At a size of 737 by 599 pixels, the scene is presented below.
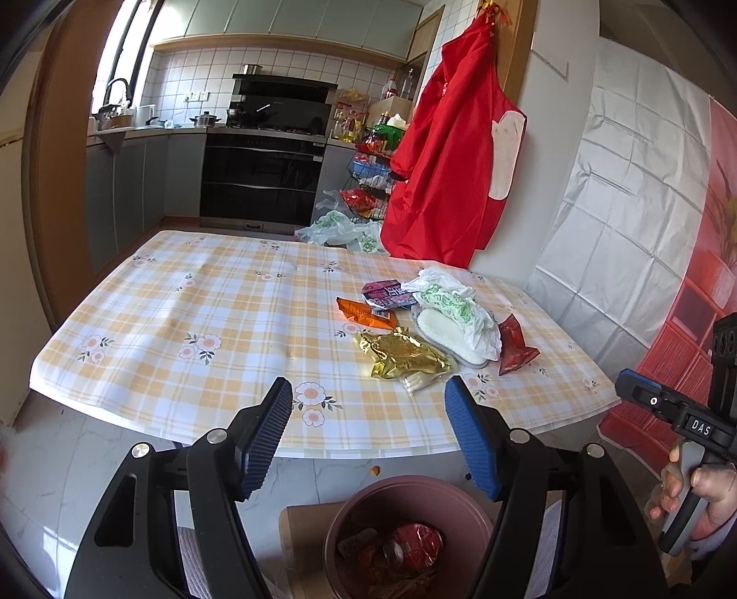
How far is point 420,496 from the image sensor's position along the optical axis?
1.276ft

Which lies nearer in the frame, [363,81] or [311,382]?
[311,382]

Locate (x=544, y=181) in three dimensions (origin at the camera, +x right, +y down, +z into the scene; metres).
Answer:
(0.600, -0.423, 0.753)

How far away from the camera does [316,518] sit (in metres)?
0.47

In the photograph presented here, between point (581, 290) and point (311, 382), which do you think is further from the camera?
point (581, 290)

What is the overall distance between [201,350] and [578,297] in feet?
3.65

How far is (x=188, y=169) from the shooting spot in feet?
5.25

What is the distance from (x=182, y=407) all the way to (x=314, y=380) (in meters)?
0.18

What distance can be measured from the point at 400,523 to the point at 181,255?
0.74m

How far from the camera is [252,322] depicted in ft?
1.42

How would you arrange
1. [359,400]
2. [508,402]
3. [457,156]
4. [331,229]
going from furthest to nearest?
[331,229]
[457,156]
[508,402]
[359,400]

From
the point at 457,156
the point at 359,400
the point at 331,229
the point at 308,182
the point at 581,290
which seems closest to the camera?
the point at 359,400

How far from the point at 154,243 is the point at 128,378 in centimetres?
46.3

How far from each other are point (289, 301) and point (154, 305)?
0.838ft

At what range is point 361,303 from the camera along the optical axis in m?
0.56

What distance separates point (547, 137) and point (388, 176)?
36.44 inches

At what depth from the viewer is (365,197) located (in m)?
1.56

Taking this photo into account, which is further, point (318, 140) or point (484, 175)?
point (318, 140)

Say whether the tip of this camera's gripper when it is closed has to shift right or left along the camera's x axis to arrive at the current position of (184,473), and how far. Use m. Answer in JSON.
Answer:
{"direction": "left", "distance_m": 0.054}

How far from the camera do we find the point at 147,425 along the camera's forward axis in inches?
9.03

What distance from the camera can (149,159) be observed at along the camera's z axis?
4.066ft

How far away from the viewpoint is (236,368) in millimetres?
346

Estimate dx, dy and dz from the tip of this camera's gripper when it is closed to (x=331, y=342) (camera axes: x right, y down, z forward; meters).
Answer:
(-0.055, 0.022, 0.314)

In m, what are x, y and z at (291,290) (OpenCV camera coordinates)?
(-0.147, -0.032, 0.541)

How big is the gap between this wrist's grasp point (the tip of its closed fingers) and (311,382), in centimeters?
25.4

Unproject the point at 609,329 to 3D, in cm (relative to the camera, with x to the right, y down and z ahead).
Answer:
(86.6, 8.2, 73.1)

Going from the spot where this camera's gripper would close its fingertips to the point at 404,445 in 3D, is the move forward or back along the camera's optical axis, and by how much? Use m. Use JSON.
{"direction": "forward", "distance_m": 0.182}
